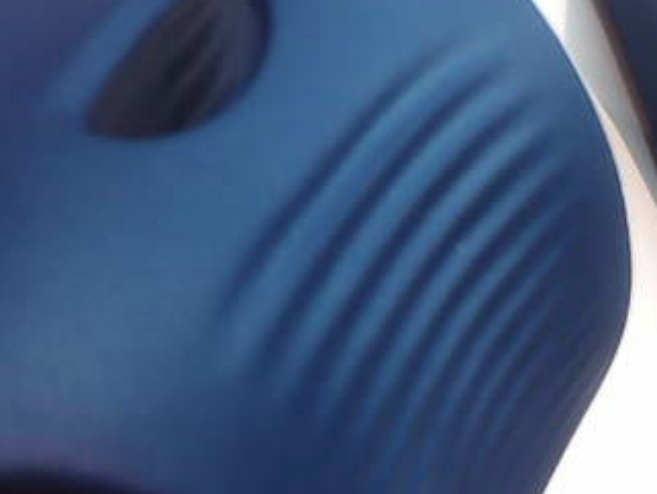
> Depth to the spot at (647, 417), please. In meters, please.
I'd say 0.256 metres.
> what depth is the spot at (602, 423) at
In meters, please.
Maybe 0.253 metres.
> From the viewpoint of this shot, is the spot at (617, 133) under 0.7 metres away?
yes
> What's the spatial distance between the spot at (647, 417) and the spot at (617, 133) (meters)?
That's roughly 0.097 metres.
